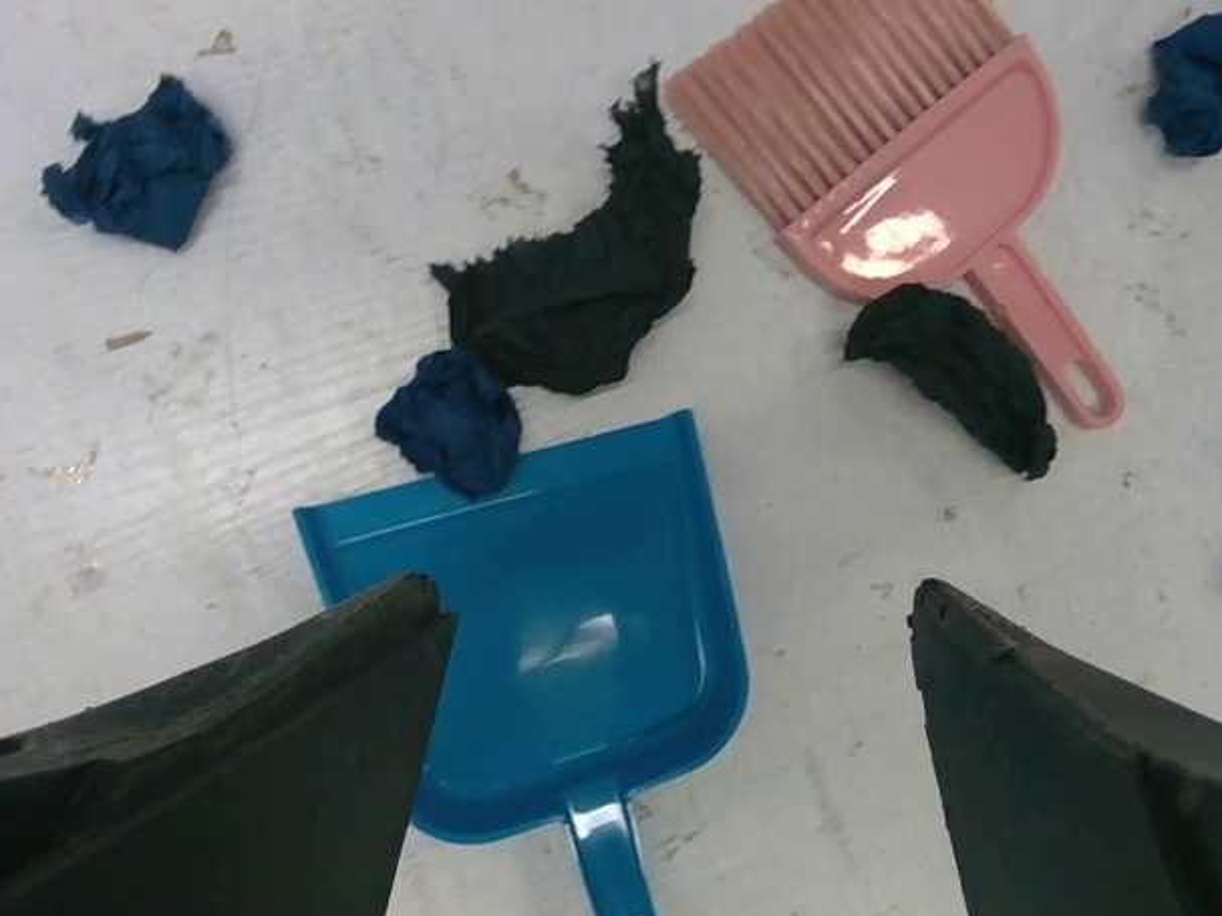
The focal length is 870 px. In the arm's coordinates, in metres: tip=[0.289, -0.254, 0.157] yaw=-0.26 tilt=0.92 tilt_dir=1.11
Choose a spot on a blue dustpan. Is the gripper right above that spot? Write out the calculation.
Blue dustpan: at (598, 679)
Where the gripper would land: (581, 548)
Gap right in the image ≈ 0.006 m
Gap up in the image ≈ -0.044 m
Image right, in the arm's axes = (cos(yaw), sin(yaw)) = (cos(-0.26), sin(-0.26)) = (0.966, -0.257)
Image up, in the arm's axes = (-sin(yaw), cos(yaw)) = (0.257, 0.966)
Move = gap right × image right + gap up × image up = 0.006 × (0.966, -0.257) + (-0.044) × (0.257, 0.966) = (-0.006, -0.044) m
Target = tip + move = (0.289, -0.254) + (-0.006, -0.044) = (0.283, -0.298) m
Distance to move = √((-0.006)² + (-0.044)²) = 0.044 m
Lined up (within 0.02 m)? 0.044 ≥ 0.02, so no
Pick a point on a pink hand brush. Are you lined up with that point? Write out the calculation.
Pink hand brush: at (870, 109)
Where the gripper would land: (581, 548)
Gap right in the image ≈ 0.099 m
Gap up in the image ≈ 0.154 m
Image right, in the arm's axes = (cos(yaw), sin(yaw)) = (cos(-0.26), sin(-0.26)) = (0.966, -0.257)
Image up, in the arm's axes = (-sin(yaw), cos(yaw)) = (0.257, 0.966)
Move = gap right × image right + gap up × image up = 0.099 × (0.966, -0.257) + 0.154 × (0.257, 0.966) = (0.135, 0.123) m
Target = tip + move = (0.289, -0.254) + (0.135, 0.123) = (0.424, -0.131) m
Distance to move = √(0.135² + 0.123²) = 0.183 m
Lined up (within 0.02 m)? 0.183 ≥ 0.02, so no
